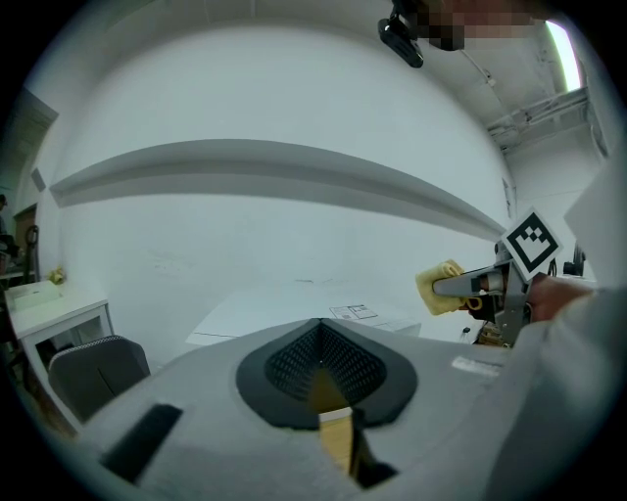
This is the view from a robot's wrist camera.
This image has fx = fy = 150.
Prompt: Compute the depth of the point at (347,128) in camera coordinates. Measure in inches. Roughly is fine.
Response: 20 in

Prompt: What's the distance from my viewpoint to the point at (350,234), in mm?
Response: 676 mm

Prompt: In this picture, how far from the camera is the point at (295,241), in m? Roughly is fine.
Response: 0.62 m

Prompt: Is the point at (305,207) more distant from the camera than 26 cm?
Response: Yes

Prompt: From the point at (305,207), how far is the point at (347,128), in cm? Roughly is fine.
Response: 38 cm

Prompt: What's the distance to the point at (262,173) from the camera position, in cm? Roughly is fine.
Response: 59 cm

